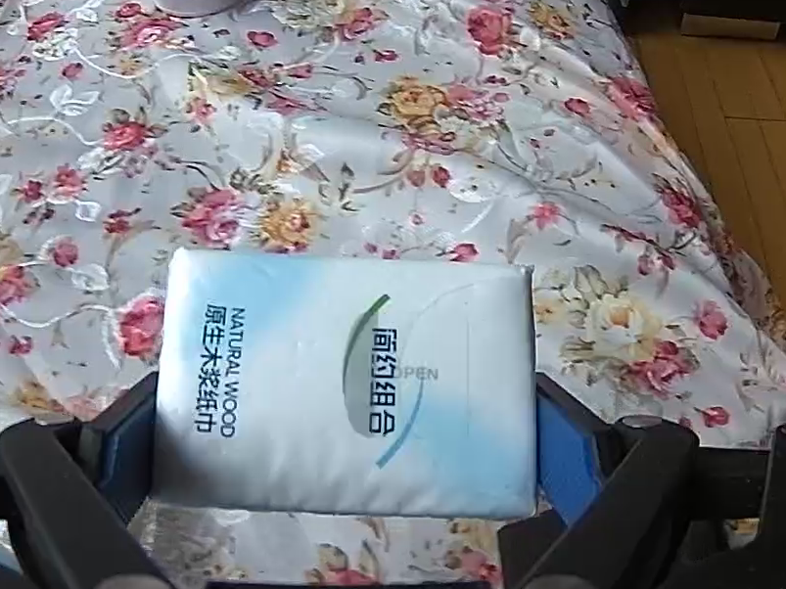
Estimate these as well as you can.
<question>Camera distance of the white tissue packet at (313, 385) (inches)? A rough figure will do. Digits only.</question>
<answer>5</answer>
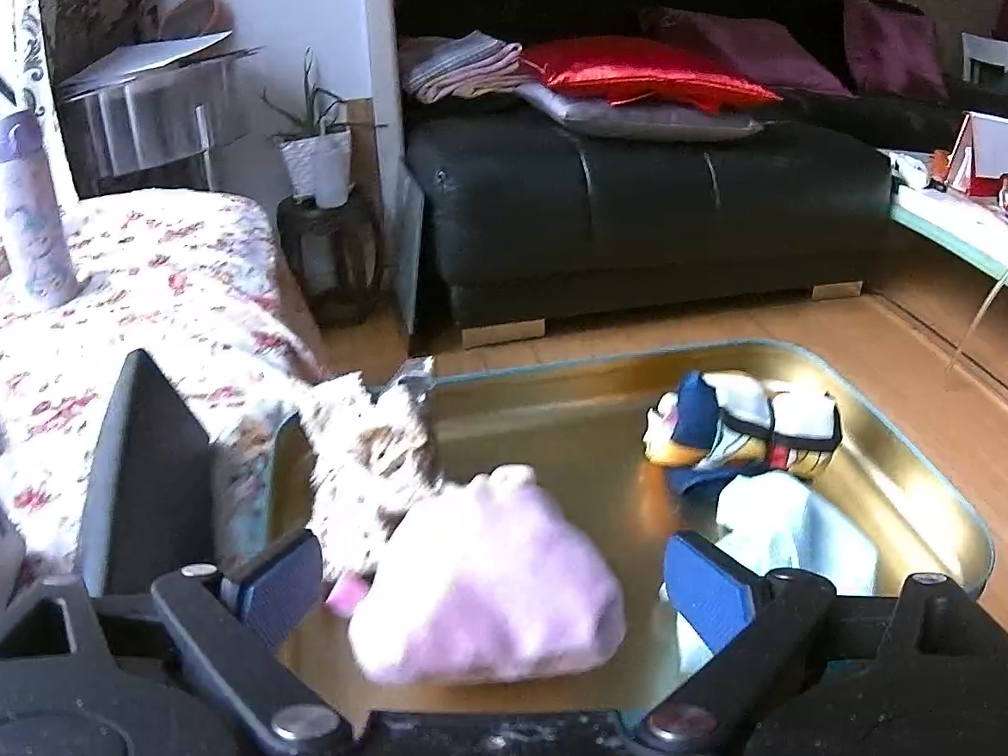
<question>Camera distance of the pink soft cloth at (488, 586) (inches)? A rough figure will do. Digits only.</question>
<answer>7</answer>
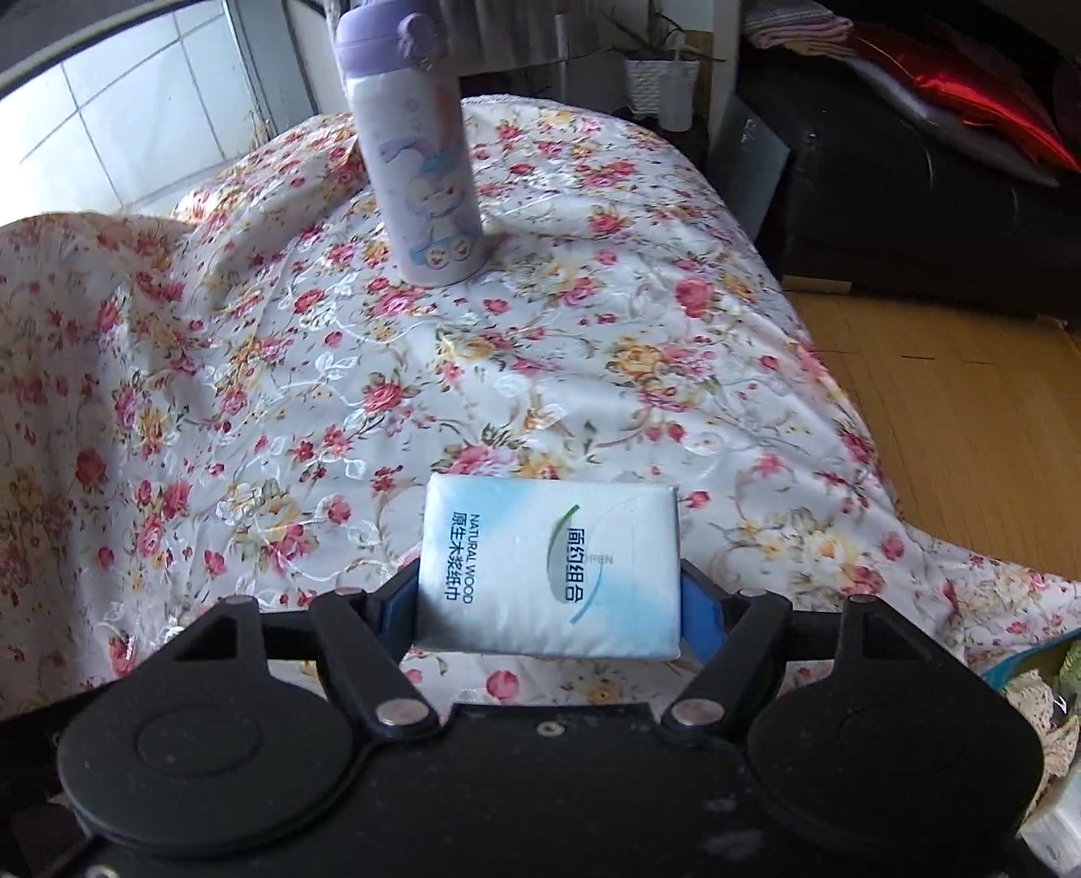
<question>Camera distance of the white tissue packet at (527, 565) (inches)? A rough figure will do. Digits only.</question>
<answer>5</answer>
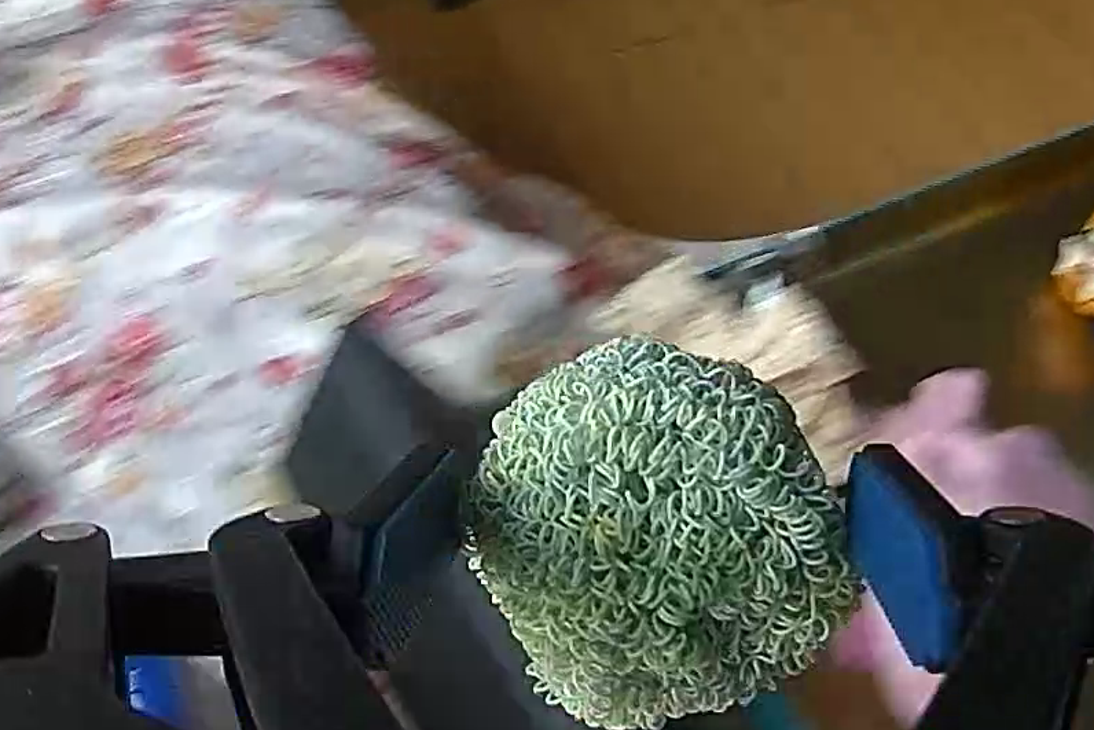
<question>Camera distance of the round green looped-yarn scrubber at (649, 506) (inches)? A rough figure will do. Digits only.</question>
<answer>5</answer>
